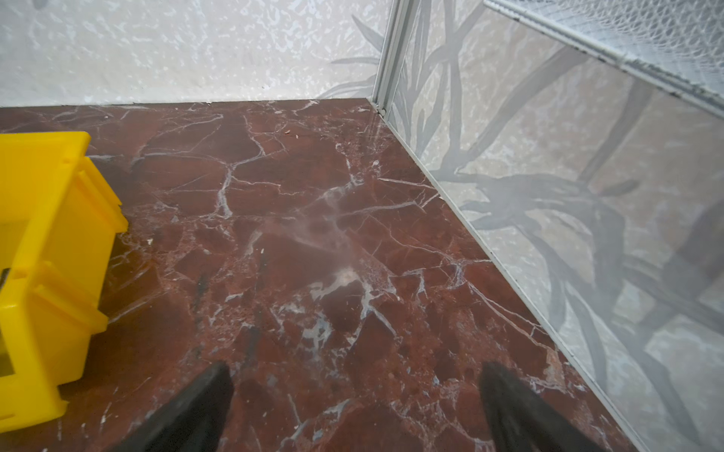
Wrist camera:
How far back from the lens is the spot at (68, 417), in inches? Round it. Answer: 6in from the camera.
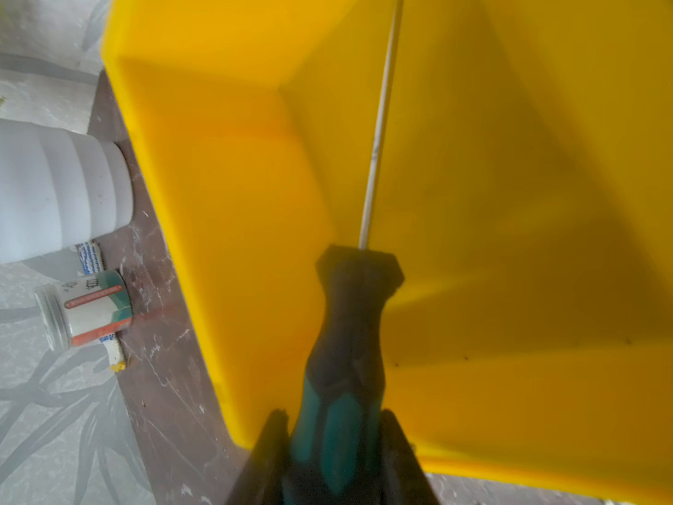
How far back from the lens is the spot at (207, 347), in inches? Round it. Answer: 4in from the camera.
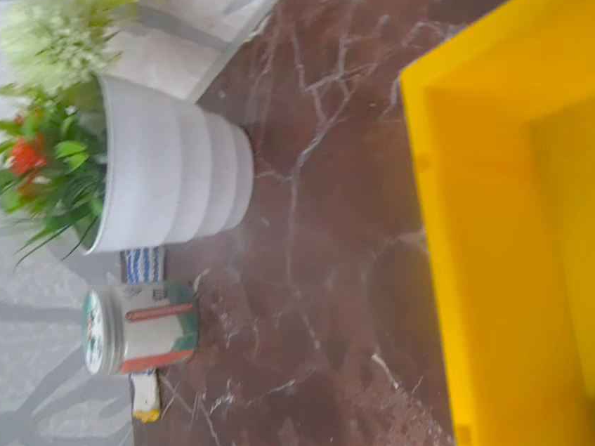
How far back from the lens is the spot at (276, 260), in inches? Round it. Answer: 15in from the camera.
